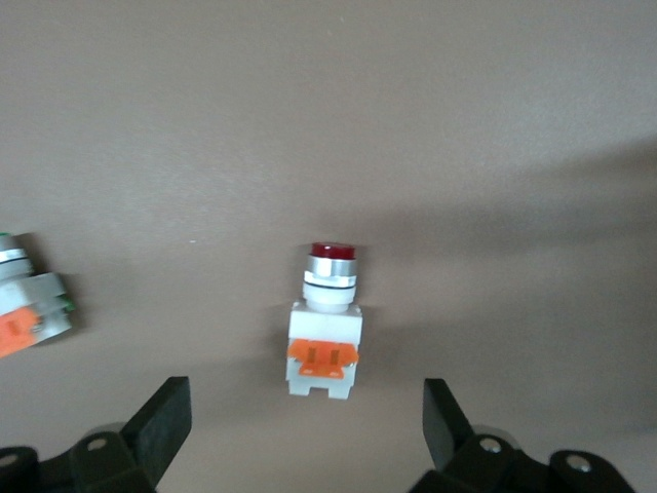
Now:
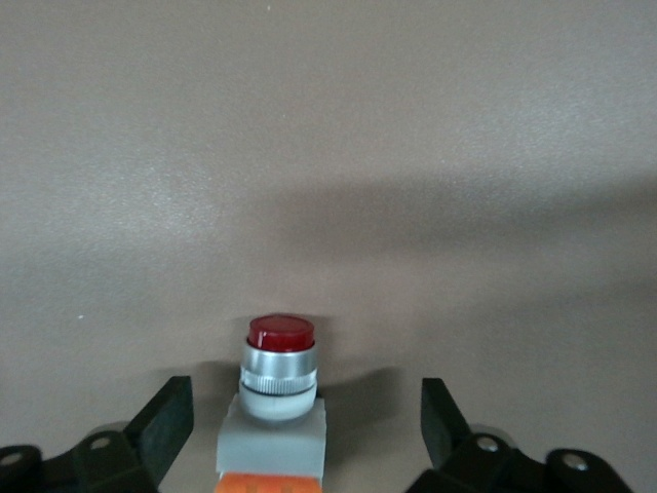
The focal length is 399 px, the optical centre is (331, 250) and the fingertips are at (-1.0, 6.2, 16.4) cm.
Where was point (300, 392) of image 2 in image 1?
[344, 287]
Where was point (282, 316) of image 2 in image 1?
[331, 243]
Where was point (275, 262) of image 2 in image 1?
[327, 211]
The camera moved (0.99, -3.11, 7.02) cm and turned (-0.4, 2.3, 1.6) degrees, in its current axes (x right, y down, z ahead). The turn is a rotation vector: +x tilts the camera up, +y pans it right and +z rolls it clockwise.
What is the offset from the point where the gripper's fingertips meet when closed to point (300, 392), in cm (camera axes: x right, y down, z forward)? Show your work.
Same point in image 1: (344, 287)
Lens distortion: small
Without the rotation = (344, 287) rotated by (0.4, -2.3, -1.6) degrees = (329, 284)
Shift in y = 284 − 392 = -108 px
Pixels from centre = 284 − 250 = 34 px
Depth = (focal length × move down − pixels from centre × move ahead) ÷ shift = (399 × (-3.11) − 34 × 7.02) ÷ (-108) = (-1240.89 − 238.68) ÷ (-108) = -1479.57 ÷ (-108) = 13.7 cm
Right of the camera = (x − centre x) × depth ÷ focal length = (300 − 331) × 13.7 ÷ 399 = -1.1 cm
Down from the camera = (y − centre y) × depth ÷ focal length = (392 − 250) × 13.7 ÷ 399 = 4.9 cm
Offset = (right, down, depth) − fingertips = (-1.1, 4.9, 13.7) − (-1.0, 6.2, 16.4) = (-0.1, -1.3, -2.7) cm
Would closing now pinch that exact spot? maybe
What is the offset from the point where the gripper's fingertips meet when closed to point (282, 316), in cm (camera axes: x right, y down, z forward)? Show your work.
Same point in image 1: (331, 243)
Lens distortion: small
Without the rotation = (331, 243) rotated by (0.4, -2.3, -1.6) degrees = (315, 240)
Shift in y = 240 − 316 = -76 px
Pixels from centre = 240 − 250 = -10 px
Depth = (focal length × move down − pixels from centre × move ahead) ÷ shift = (399 × (-3.11) − (-10) × 7.02) ÷ (-76) = (-1240.89 − (-70.2)) ÷ (-76) = -1170.69 ÷ (-76) = 15.4 cm
Right of the camera = (x − centre x) × depth ÷ focal length = (282 − 331) × 15.4 ÷ 399 = -1.9 cm
Down from the camera = (y − centre y) × depth ÷ focal length = (316 − 250) × 15.4 ÷ 399 = 2.5 cm
Offset = (right, down, depth) − fingertips = (-1.9, 2.5, 15.4) − (-1.0, 6.2, 16.4) = (-0.9, -3.7, -1.0) cm
Would closing now pinch that exact spot? no
